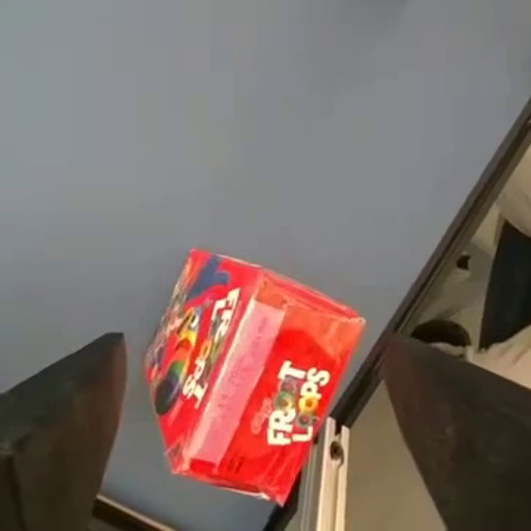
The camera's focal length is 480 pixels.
Input: Based on the hand-eye camera, up or down to aim at the small red cardboard cereal box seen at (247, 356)?
Output: down
Input: If I'm looking through this camera, how far away is the small red cardboard cereal box (centimeters)? A rough figure will do.
Output: 15
